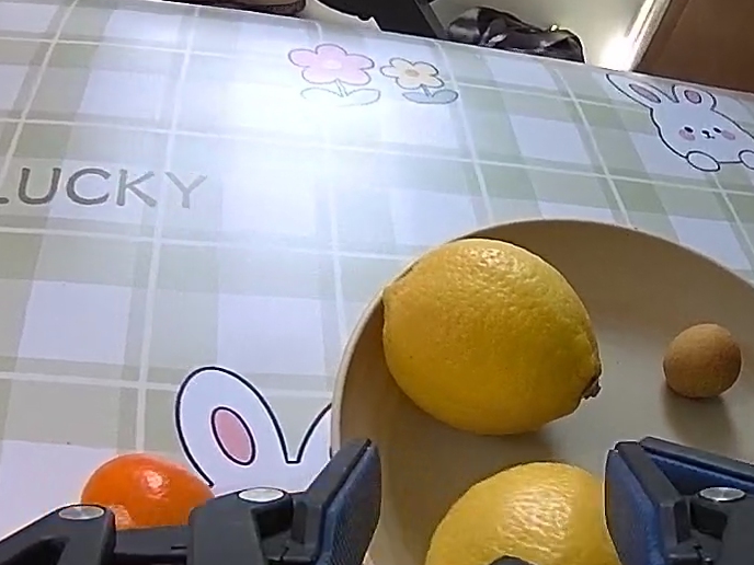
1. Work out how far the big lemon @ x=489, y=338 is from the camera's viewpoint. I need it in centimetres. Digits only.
22.2
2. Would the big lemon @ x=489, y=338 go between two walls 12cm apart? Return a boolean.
True
